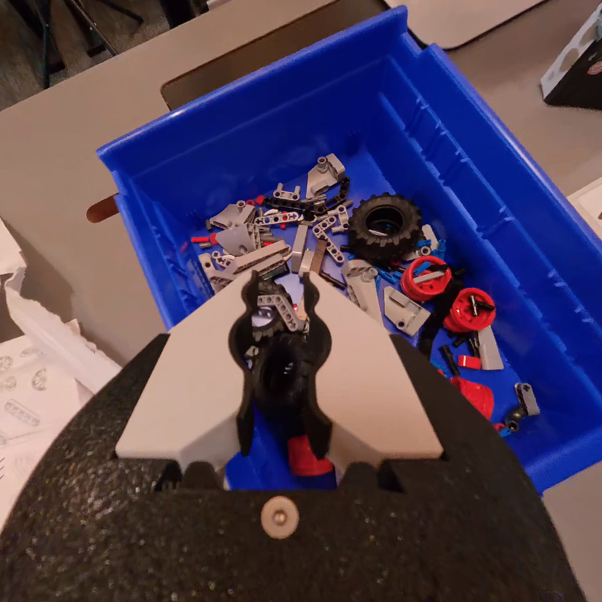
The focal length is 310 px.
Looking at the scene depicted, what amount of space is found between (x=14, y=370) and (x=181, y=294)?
6.51 inches

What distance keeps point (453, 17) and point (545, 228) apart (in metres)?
0.28

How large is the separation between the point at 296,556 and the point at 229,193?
0.26 m

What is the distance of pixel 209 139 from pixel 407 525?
23.2 centimetres

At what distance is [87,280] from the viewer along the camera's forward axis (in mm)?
268

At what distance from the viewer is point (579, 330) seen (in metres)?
0.19

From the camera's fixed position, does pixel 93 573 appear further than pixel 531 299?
No

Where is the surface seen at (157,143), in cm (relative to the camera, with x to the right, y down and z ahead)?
(-9.3, -10.1, 19.3)

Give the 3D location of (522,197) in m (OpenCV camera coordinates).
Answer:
(0.123, -0.058, 0.183)

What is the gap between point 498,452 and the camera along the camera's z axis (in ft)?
0.22

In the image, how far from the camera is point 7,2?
4.319 ft

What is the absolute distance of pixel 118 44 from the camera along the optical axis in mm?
1264

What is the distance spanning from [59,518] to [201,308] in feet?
0.22

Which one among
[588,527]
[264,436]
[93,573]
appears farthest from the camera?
[588,527]

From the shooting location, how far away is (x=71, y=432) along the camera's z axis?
6.3 centimetres

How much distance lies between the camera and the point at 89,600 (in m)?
0.04

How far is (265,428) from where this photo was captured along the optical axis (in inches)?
8.23

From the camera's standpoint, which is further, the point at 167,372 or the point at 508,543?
the point at 167,372

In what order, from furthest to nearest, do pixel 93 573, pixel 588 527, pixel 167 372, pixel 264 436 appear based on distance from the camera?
pixel 588 527 > pixel 264 436 > pixel 167 372 > pixel 93 573

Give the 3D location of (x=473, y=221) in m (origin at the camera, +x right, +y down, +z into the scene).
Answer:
(0.116, -0.054, 0.220)

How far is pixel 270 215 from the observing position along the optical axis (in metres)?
0.27

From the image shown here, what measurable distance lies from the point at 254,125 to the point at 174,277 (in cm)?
12.2

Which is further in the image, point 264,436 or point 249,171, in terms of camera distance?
point 249,171
